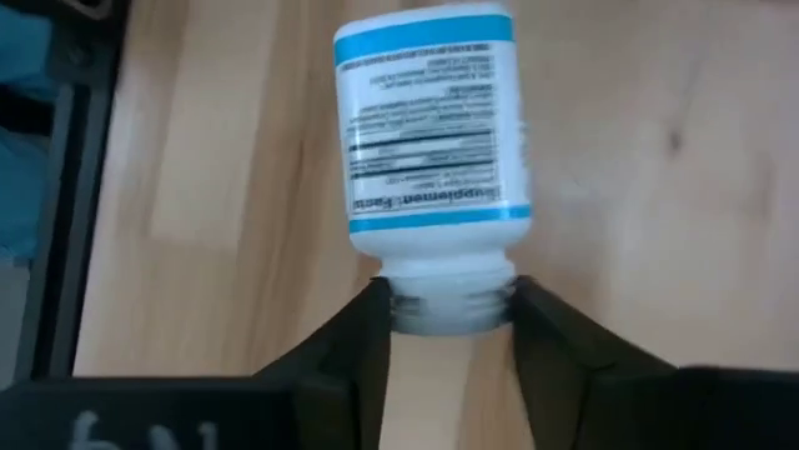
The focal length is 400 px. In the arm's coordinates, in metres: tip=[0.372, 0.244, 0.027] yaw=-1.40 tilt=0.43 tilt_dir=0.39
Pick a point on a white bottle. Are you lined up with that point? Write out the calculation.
White bottle: pixel (440, 210)
Going straight down, the gripper lands at: (443, 297)
Error right in the picture ≈ 0.000 m
Error up in the picture ≈ 0.022 m
Picture right, in the arm's axes = (cos(yaw), sin(yaw)) = (cos(-1.40), sin(-1.40)) = (0.170, -0.985)
Picture up, in the arm's axes = (-sin(yaw), cos(yaw)) = (0.985, 0.170)
Move = error right · picture right + error up · picture up = 0.000 · (0.170, -0.985) + 0.022 · (0.985, 0.170) = (0.022, 0.004) m
Goal = tip + move = (0.372, 0.244) + (0.022, 0.004) = (0.394, 0.248) m
Length of the move = √(0.022² + 0.004²) = 0.022 m
Lined up (within 0.02 m)? 0.022 ≥ 0.02, so no
